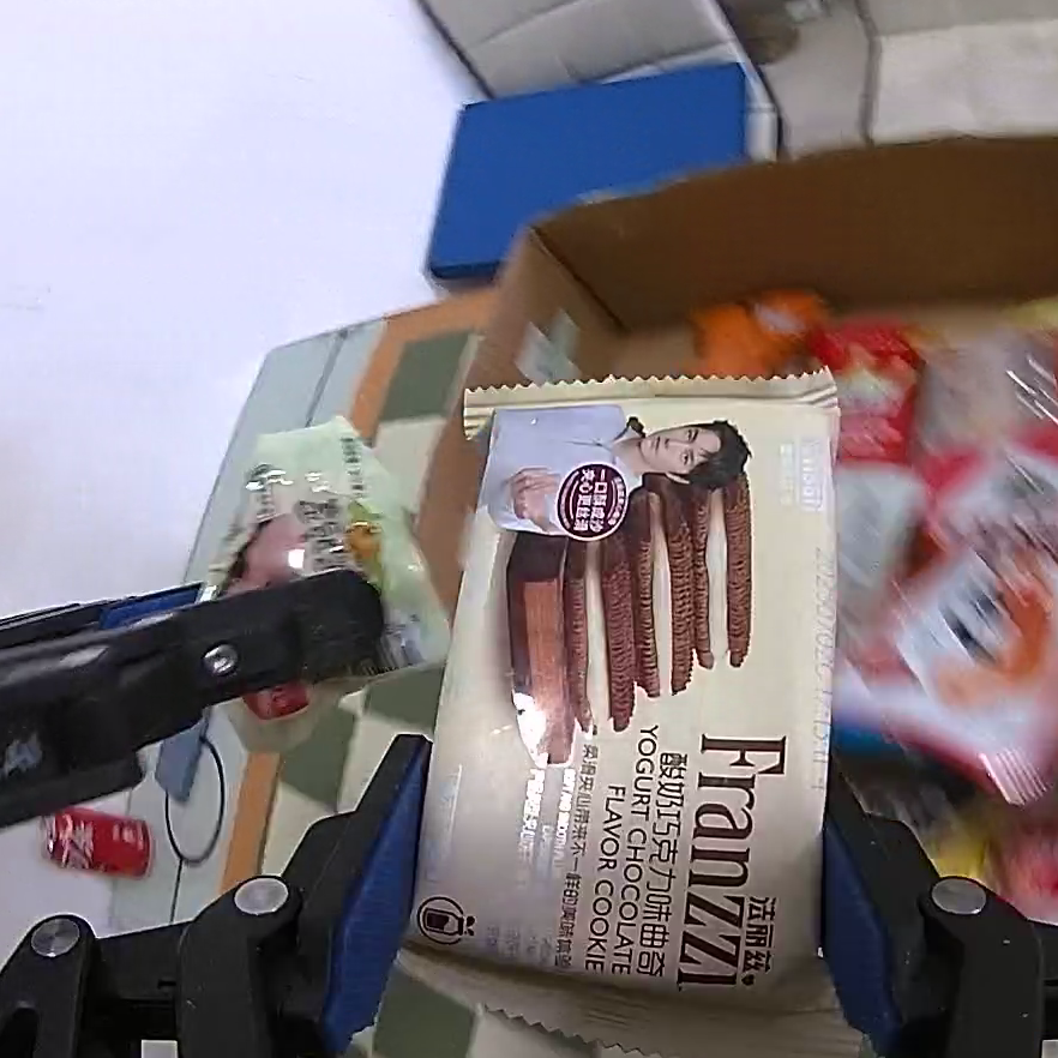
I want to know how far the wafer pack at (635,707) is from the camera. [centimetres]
Looks like 11.9 centimetres.

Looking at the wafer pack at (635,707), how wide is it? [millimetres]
My estimate is 67 millimetres.

